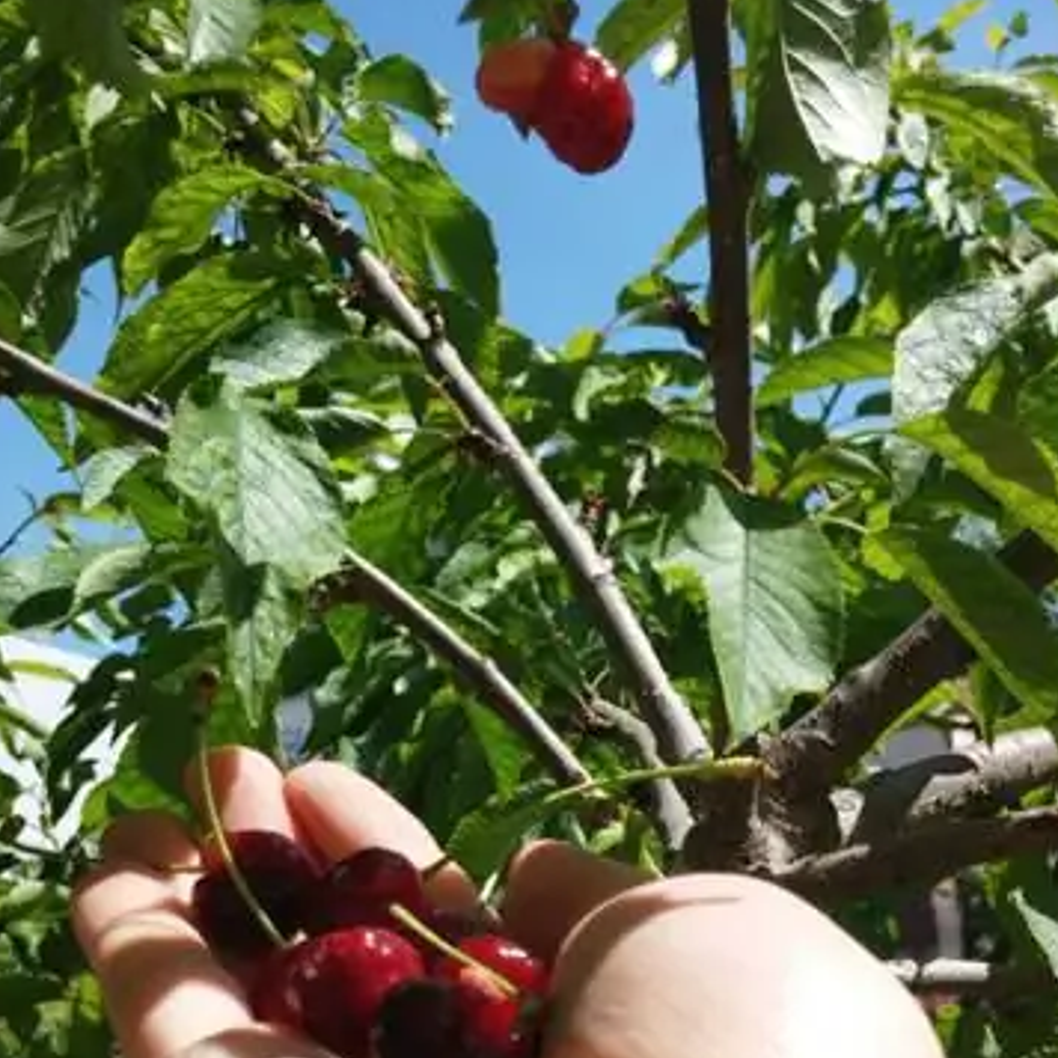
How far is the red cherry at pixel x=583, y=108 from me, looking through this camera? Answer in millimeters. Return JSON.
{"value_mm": 610}
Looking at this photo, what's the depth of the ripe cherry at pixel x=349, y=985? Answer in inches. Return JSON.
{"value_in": 18.2}
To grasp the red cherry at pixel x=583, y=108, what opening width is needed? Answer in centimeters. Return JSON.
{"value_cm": 2.1}
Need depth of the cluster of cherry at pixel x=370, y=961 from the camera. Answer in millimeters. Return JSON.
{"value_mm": 459}
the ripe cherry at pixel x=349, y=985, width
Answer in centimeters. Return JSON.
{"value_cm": 2.0}
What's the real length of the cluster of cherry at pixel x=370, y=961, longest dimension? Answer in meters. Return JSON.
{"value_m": 0.057}
